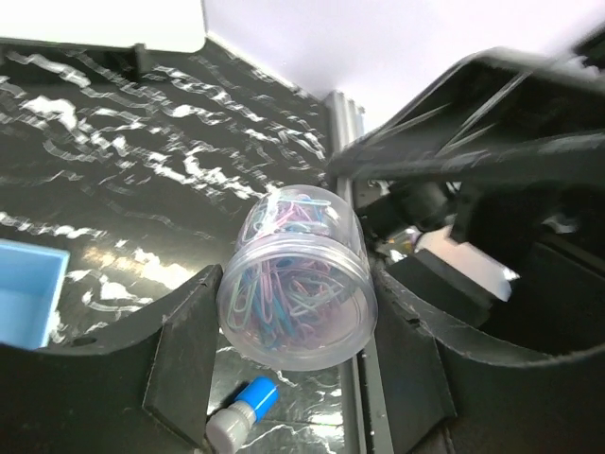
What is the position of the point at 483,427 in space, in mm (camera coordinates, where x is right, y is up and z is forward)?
(30, -33, 62)

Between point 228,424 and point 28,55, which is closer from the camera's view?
point 228,424

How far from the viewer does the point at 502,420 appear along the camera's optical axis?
5.7 centimetres

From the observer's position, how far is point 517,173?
0.115 metres

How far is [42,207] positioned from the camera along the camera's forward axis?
303mm

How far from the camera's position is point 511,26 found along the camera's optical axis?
2.088 feet

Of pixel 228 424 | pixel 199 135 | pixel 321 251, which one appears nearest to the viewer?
pixel 321 251

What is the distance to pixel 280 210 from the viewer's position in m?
0.148

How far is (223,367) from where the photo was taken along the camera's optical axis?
0.339m

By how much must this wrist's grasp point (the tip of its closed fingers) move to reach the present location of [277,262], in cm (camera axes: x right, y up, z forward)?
(-0.7, 0.9, -2.5)

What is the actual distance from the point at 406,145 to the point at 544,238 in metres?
0.081

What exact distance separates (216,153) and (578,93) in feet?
1.288

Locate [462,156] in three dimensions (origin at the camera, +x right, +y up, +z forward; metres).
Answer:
(0.053, 0.025, 0.122)

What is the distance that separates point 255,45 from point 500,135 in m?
0.573

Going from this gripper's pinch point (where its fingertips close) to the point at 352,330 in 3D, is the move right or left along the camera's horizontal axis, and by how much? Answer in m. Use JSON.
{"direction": "right", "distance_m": 0.020}

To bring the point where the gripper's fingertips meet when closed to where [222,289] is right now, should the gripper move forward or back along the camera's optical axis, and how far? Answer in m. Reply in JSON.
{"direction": "back", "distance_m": 0.019}

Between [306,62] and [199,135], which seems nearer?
[199,135]

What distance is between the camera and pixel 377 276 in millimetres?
138

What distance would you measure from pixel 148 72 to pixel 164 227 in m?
0.211

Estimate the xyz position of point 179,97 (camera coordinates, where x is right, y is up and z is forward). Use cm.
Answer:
(-15.6, 16.6, 45.9)

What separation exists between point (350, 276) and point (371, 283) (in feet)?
0.038

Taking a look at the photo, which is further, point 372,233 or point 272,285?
point 372,233

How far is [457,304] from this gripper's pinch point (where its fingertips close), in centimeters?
8.2

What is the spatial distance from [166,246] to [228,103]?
0.815ft

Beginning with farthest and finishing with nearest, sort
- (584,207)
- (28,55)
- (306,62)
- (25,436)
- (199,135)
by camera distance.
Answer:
(306,62)
(199,135)
(28,55)
(584,207)
(25,436)

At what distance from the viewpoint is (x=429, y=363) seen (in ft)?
0.271

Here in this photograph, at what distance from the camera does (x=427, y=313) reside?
0.098m
